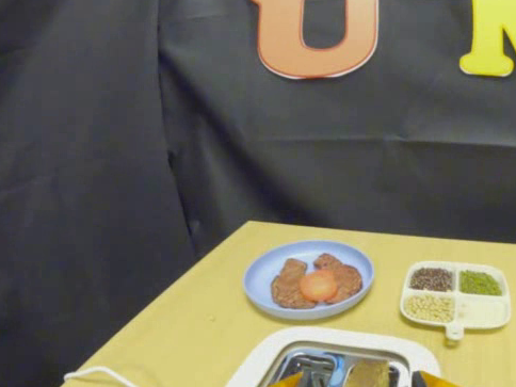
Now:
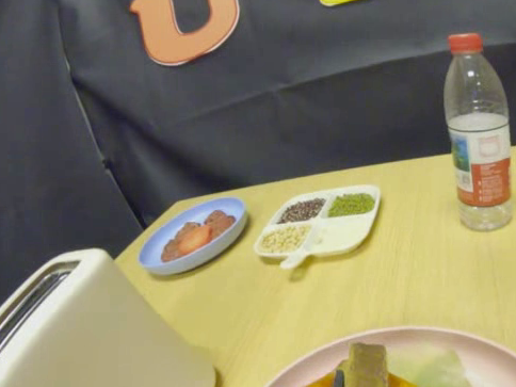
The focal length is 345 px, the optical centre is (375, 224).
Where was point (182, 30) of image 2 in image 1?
[307, 43]
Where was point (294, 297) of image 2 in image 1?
[456, 363]
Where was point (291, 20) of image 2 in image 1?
[425, 74]
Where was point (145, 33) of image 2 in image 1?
[262, 31]
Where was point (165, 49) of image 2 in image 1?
[281, 57]
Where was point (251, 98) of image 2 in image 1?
[363, 140]
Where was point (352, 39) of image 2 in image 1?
[480, 114]
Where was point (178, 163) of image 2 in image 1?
[252, 178]
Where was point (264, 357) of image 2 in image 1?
out of view
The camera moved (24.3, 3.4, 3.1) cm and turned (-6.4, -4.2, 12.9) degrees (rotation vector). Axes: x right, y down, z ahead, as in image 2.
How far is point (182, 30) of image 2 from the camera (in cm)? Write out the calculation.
Same point in image 1: (307, 43)
Lens distortion: too large to triangulate
Depth by eye ~ 57.6 cm
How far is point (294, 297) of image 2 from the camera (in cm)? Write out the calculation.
Same point in image 1: (456, 363)
Lens distortion: too large to triangulate
Depth by eye ~ 34.0 cm
